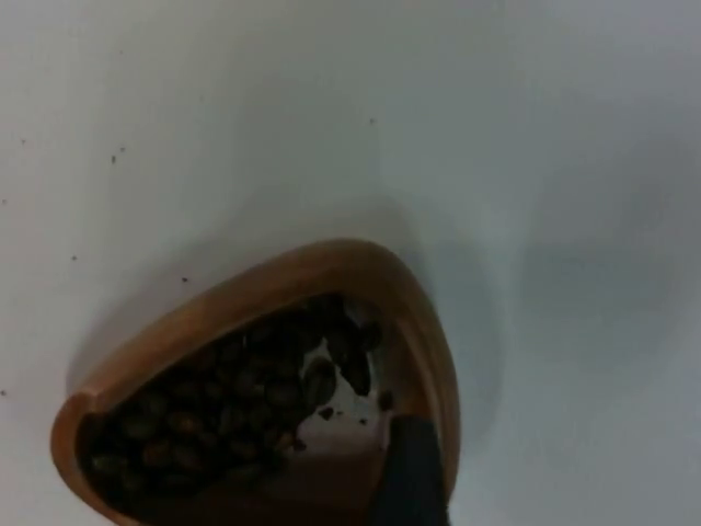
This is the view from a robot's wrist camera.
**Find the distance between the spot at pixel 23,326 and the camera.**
16.9cm

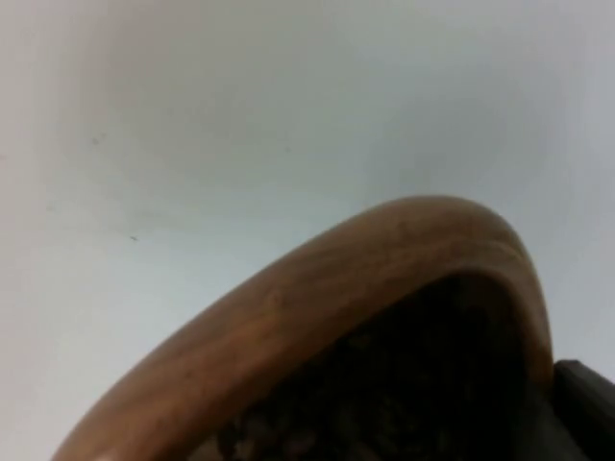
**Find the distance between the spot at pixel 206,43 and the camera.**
18.7cm

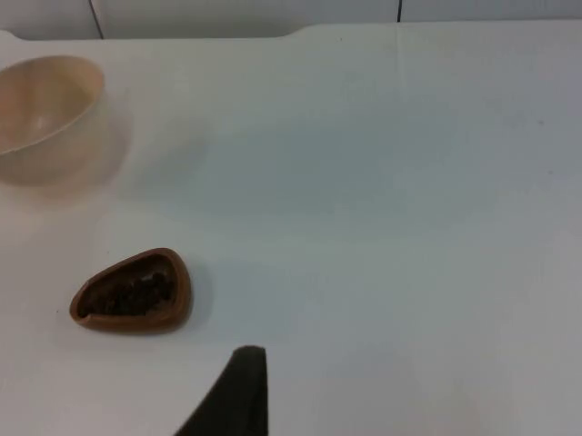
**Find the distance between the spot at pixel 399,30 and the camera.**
70.6cm

